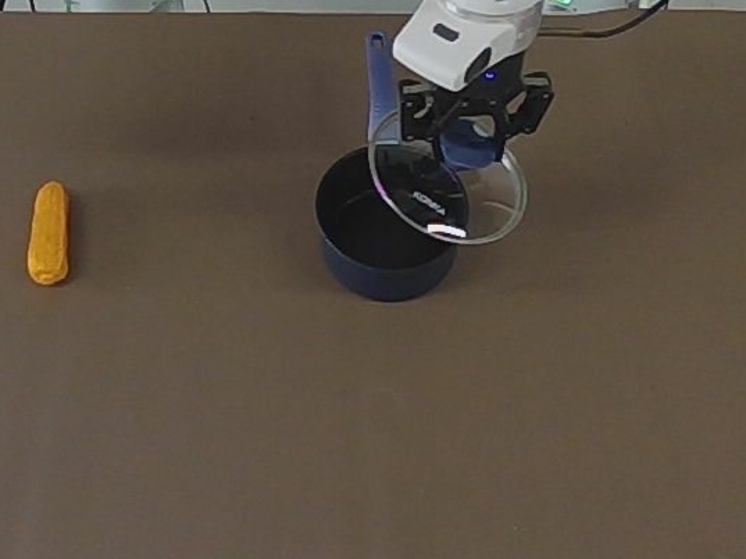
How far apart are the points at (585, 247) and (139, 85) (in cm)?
61.9
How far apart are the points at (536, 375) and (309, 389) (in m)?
0.246
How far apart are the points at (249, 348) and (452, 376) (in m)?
0.222
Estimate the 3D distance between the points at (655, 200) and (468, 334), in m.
0.303
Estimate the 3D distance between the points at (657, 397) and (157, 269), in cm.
57.1
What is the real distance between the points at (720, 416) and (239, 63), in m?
0.737
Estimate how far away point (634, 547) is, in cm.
81.7
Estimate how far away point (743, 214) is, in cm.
104.2
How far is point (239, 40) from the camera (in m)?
1.210
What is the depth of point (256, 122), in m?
1.123
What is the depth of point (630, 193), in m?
1.060
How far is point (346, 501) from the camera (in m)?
0.840
